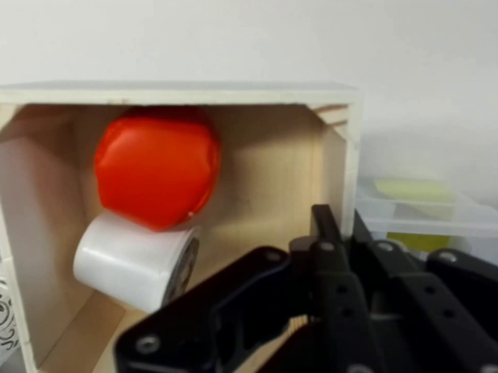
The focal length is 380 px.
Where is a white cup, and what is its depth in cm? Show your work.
Position in the image: (134, 260)
Endpoints: (76, 252), (190, 273)
Size in pixels = √((190 - 76)² + (273 - 252)²) = 116 px
True size ≈ 4.9 cm
Distance = focal length · true size / size in pixels = 380 · 4.9 / 116 = 16.1 cm
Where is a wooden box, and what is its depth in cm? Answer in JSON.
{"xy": [287, 125], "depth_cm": 17.8}
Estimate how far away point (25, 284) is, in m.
0.145
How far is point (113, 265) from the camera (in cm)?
15.4
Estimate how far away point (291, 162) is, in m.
0.183
